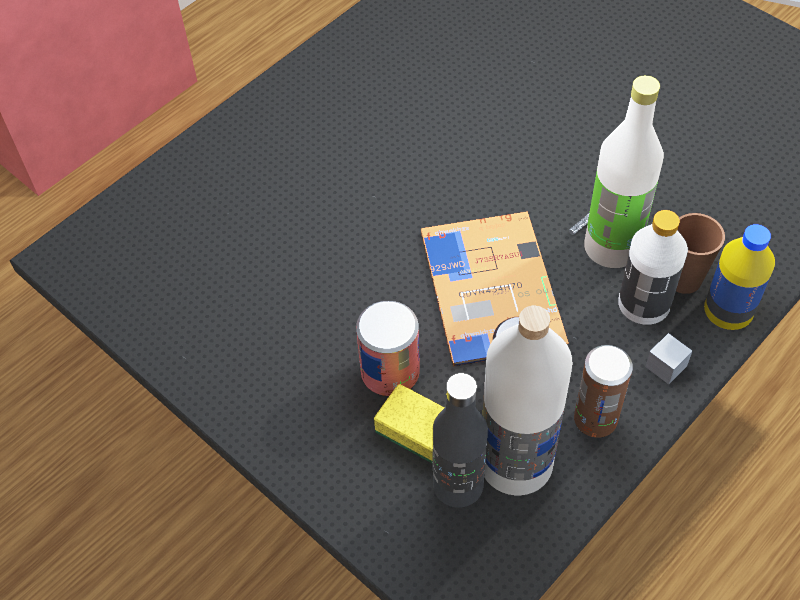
deeper of the can at 602,390 and pixel 585,186: Pixel 585,186
pixel 382,318 camera range: 4.4 ft
the bottle at 653,270 camera distance: 4.5 ft
the bottle at 653,270 ↔ the book at 486,280 distance: 0.8 ft
